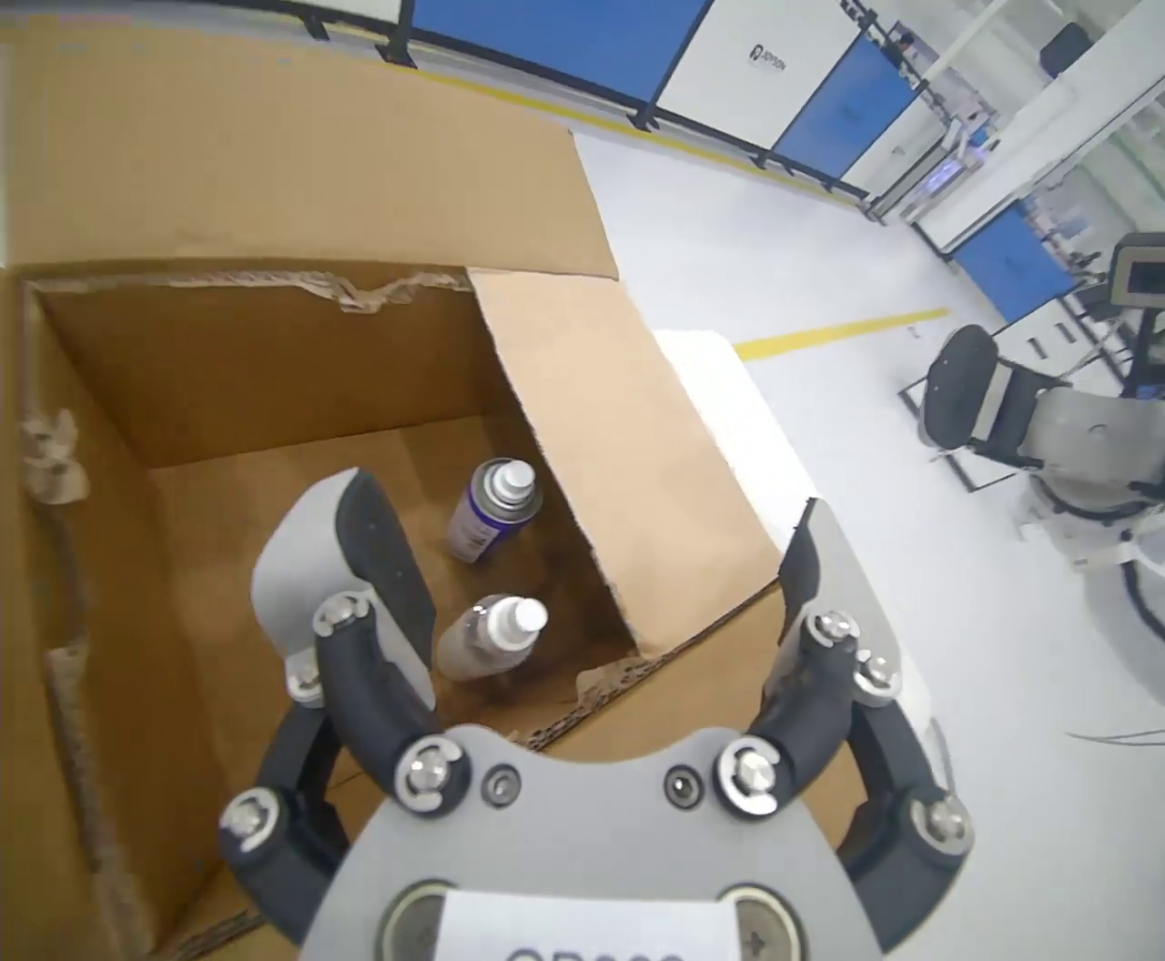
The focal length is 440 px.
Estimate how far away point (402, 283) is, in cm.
23.2
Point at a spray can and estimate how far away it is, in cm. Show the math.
Location: (498, 507)
Edges: (469, 479), (510, 534)
Apparent size = sqrt((510 - 469)**2 + (534 - 479)**2) = 69 px
Physical size ~ 4.1 cm
Depth = focal length * physical size / apparent size = 440 * 4.1 / 69 = 26.1 cm
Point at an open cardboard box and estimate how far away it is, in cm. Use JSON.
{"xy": [228, 362], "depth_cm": 22.0}
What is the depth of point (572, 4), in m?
1.735
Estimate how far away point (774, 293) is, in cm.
231.4
